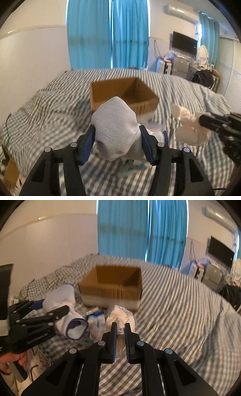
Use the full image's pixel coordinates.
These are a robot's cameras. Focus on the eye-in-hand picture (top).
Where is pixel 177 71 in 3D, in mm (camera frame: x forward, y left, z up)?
(1575, -1281, 661)

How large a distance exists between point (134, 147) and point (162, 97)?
42.3 cm

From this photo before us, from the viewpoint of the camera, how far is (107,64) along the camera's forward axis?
6.377 feet

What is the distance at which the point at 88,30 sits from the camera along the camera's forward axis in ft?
3.196

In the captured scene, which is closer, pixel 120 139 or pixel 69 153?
pixel 69 153

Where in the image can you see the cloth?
[186, 125]

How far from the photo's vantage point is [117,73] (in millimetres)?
655

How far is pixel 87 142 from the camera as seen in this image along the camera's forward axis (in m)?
0.079

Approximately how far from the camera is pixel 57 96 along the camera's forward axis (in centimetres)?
41.4

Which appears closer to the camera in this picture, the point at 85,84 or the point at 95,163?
the point at 95,163

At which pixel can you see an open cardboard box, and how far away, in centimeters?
[124,93], 43.5 centimeters

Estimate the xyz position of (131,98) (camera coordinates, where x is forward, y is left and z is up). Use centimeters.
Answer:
(44.0, -6.8, 2.0)

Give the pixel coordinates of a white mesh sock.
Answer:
(116, 128)

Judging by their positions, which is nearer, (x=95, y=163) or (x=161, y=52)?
(x=95, y=163)

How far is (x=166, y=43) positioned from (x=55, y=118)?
7.845 ft

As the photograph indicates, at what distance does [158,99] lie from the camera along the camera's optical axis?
0.889ft

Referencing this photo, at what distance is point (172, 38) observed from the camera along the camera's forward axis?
58.48 inches

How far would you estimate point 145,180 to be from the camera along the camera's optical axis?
16.6 centimetres

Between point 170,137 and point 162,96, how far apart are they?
250 millimetres

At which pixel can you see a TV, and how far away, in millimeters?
[184,42], 1365 millimeters

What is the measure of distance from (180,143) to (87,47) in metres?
1.404
